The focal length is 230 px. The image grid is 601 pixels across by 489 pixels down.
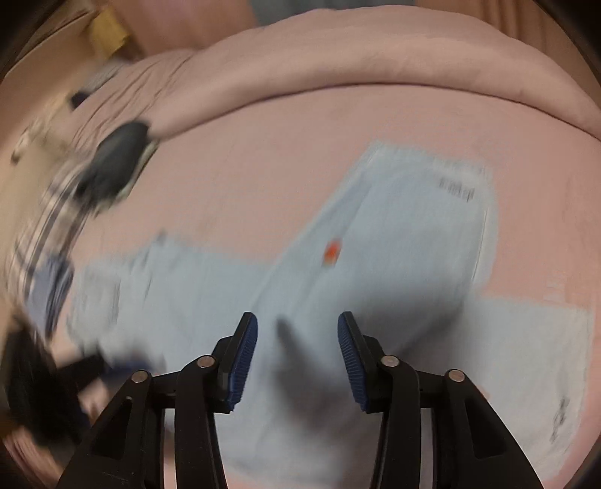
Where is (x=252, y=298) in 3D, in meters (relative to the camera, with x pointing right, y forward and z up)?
(-0.039, 0.190, -0.036)

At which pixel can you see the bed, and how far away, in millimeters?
(300, 158), 256 millimeters

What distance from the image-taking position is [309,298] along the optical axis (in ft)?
0.576

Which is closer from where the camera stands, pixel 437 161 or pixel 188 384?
pixel 188 384

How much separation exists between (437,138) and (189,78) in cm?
81.4

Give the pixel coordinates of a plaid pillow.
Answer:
(49, 222)

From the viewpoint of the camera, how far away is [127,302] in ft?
0.802

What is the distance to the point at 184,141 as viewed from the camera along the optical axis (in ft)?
1.378

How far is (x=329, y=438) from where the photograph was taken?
0.397 feet

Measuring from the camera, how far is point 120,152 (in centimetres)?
38.2

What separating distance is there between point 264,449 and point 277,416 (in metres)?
0.032

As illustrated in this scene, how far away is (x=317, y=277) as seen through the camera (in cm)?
18.2

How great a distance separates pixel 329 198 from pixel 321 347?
0.440 ft

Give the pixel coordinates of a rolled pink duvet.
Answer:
[375,56]

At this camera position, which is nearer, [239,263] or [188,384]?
[188,384]

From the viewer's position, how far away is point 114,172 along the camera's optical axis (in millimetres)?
371

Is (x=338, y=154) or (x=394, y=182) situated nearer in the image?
(x=394, y=182)

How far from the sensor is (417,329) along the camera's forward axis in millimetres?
139

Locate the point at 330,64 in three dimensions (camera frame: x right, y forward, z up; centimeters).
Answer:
(4.7, 26.3, 29.1)

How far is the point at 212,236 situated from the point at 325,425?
21.4 centimetres
